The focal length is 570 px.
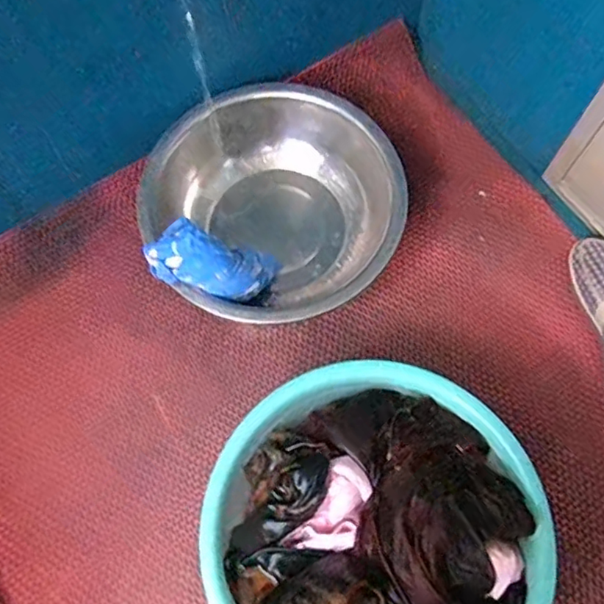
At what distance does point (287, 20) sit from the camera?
2.546 ft

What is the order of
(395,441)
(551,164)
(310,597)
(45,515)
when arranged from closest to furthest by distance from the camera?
(310,597) → (395,441) → (45,515) → (551,164)

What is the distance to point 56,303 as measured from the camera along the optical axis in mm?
769

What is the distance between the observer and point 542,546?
53.4cm

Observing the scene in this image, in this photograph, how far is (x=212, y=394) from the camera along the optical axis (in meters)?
0.731

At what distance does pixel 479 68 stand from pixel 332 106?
0.214m

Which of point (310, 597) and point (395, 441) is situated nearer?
point (310, 597)

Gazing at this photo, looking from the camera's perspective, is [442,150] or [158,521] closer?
[158,521]

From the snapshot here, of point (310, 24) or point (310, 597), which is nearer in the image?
point (310, 597)

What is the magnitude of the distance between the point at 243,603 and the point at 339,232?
46.7 cm

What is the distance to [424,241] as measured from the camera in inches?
30.75

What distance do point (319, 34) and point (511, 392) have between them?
550 millimetres

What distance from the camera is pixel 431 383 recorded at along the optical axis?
0.583 m

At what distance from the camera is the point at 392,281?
76.7cm

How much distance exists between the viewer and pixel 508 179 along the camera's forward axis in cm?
79.9

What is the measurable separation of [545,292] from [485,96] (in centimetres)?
28.5

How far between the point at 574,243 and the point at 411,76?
0.321 m

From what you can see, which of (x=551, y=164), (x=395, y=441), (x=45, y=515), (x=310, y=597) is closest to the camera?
(x=310, y=597)

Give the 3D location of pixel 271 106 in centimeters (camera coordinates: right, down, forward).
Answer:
(-4.0, -25.9, 75.7)

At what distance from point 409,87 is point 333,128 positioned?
137 millimetres

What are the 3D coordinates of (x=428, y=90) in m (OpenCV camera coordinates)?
(0.179, -0.300, 0.809)

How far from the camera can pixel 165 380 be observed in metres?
0.734

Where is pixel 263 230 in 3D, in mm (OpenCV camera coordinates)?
(-54, -100, 796)
